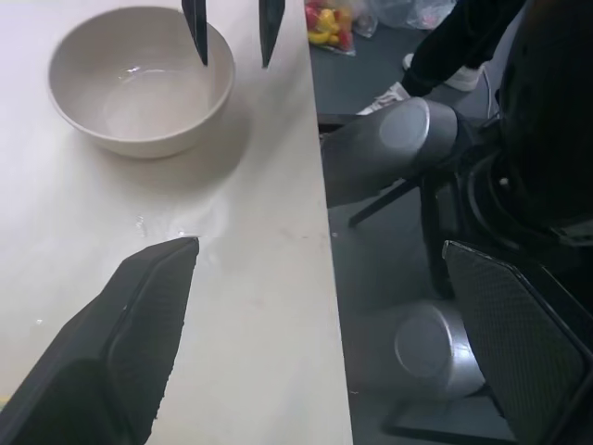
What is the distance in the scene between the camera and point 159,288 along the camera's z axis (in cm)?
7.4

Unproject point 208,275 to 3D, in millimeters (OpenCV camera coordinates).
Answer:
(-63, 39, 271)

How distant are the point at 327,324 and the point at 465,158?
26.3 cm

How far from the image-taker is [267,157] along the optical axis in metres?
0.311

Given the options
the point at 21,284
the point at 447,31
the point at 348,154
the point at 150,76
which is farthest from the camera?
the point at 447,31

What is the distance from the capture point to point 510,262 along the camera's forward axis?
7.8 centimetres

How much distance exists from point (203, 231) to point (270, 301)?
0.074m

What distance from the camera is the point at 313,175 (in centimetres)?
30.9

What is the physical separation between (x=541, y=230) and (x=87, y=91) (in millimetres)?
416

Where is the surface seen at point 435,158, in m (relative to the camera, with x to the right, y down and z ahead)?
(0.167, -0.077, 0.434)

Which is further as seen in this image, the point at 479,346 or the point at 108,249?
the point at 108,249

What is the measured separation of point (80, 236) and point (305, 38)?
0.907 feet

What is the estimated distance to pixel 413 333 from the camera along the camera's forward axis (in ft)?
1.230

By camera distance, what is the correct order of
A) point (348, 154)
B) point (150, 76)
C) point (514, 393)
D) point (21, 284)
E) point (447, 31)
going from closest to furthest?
point (514, 393) < point (21, 284) < point (150, 76) < point (348, 154) < point (447, 31)

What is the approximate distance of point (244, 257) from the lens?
0.278 metres

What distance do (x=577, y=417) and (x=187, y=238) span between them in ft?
0.287

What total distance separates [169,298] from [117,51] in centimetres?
31.0

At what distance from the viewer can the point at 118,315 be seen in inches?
2.47

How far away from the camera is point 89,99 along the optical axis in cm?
30.1

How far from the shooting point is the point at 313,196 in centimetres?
30.2

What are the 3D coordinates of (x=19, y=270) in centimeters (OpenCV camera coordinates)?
(-19.7, 3.4, 26.1)

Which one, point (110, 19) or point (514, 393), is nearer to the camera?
point (514, 393)
